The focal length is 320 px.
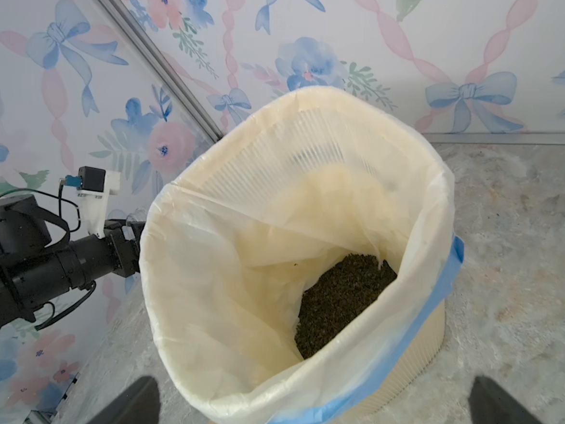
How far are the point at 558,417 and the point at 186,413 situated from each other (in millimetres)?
522

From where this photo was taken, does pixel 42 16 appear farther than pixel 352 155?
Yes

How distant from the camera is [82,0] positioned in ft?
2.356

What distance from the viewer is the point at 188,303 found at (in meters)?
0.315

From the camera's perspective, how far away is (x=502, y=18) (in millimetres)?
426

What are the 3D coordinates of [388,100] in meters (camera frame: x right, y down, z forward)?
(0.213, -0.208, 0.625)

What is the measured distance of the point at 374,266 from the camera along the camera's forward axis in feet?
1.684

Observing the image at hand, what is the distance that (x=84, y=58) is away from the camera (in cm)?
73.3

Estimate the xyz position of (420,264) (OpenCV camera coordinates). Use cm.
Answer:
(8.6, 3.0, 19.3)

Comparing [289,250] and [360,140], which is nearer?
[360,140]

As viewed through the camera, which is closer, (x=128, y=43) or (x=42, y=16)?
(x=42, y=16)

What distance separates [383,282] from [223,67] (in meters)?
0.577

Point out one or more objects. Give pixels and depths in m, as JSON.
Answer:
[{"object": "moldy tea leaves", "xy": [342, 300], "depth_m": 0.479}]

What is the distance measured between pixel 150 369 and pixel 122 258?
27.5 cm

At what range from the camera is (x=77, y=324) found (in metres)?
0.775

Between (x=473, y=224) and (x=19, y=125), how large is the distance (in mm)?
824

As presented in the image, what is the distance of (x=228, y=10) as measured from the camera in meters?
0.638

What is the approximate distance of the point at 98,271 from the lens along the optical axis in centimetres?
47.7
